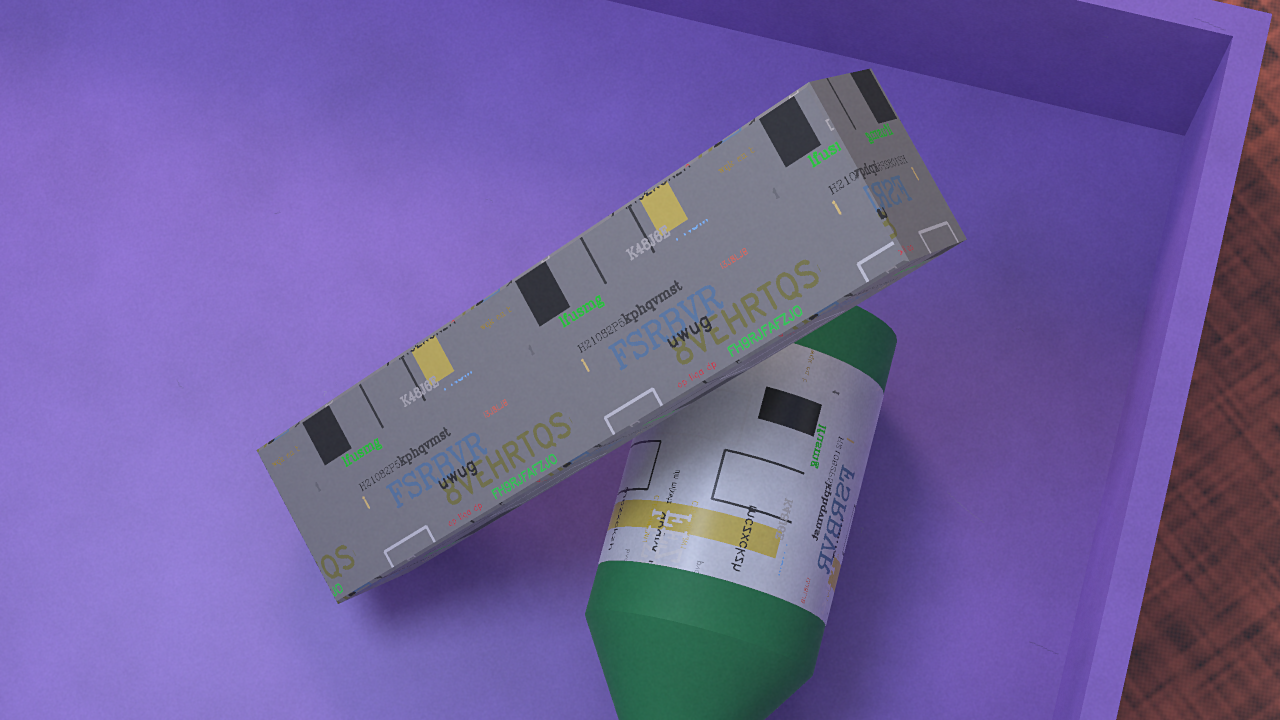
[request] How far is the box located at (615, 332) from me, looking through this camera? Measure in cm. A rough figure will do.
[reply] 59 centimeters
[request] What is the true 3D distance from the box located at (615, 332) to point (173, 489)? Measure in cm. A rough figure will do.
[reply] 16 centimeters
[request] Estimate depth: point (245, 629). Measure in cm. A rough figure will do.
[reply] 68 centimeters
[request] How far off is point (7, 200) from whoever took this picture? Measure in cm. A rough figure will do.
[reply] 71 centimeters
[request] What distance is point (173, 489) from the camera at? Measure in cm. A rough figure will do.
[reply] 69 centimeters
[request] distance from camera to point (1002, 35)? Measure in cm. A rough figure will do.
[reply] 67 centimeters
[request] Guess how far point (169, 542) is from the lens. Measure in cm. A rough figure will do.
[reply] 68 centimeters
